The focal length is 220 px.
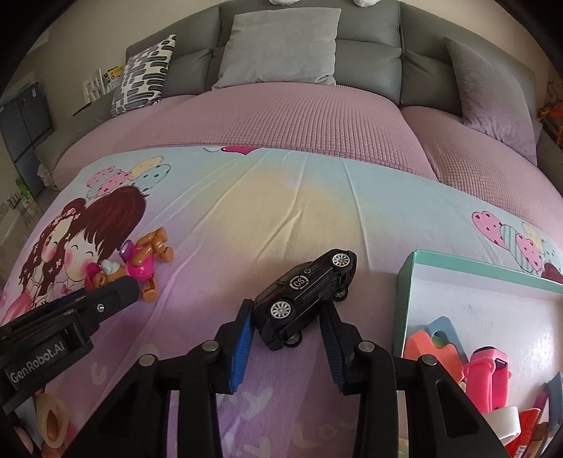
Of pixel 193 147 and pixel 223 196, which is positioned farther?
pixel 193 147

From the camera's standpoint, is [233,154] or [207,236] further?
[233,154]

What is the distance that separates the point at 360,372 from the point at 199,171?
0.821ft

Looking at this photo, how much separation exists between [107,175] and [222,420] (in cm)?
38.7

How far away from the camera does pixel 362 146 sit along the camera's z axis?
279 mm

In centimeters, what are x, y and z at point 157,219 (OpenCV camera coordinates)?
(-12.7, -2.9, 18.7)

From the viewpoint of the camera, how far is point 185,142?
12.67 inches

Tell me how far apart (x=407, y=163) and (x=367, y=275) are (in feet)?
0.756

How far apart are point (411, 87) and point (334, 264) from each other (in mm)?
812

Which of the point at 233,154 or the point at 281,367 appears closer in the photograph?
the point at 281,367

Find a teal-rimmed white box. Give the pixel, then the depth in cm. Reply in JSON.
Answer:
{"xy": [468, 268], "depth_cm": 11.2}

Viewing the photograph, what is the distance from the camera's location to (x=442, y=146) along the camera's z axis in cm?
31.9

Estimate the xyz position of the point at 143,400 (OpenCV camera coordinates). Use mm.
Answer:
(-45, 48, 45)

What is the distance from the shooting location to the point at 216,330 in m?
0.128

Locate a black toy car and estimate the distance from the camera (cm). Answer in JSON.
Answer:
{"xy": [306, 292], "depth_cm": 10.8}

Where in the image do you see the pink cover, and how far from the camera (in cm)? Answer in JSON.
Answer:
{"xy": [299, 116], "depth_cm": 33.3}

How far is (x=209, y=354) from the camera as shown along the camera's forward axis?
72 mm

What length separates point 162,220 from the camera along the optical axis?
0.186 m

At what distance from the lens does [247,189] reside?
0.670 ft

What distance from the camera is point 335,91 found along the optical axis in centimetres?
45.9
